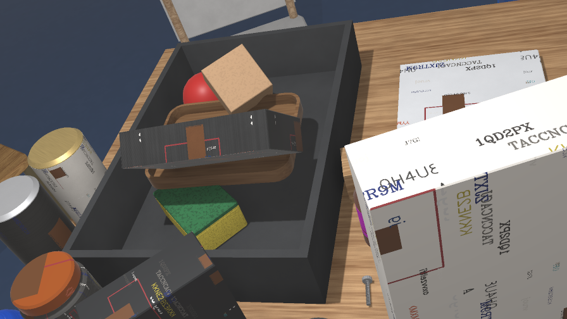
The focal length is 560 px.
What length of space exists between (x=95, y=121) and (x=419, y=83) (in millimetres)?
2220

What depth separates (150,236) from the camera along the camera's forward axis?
0.65 metres

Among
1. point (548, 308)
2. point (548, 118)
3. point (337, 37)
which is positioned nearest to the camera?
point (548, 118)

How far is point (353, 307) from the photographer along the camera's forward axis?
518mm

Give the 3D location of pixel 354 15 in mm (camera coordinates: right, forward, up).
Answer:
(344, 2719, 702)

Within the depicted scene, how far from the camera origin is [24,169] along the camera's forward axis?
172.4 centimetres

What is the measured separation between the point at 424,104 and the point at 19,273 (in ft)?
1.55

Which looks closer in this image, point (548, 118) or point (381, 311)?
point (548, 118)

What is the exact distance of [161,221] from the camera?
66.4 centimetres

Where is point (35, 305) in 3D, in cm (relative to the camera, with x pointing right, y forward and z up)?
(-20.8, 46.9, -12.3)

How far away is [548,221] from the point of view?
341 millimetres

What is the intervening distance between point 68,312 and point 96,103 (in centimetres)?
243.4

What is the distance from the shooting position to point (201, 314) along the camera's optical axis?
15.41 inches

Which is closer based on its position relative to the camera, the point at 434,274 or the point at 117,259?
the point at 434,274

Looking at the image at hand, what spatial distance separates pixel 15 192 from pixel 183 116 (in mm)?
228

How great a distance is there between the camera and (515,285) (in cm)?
38.3

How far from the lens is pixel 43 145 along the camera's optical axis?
2.059ft
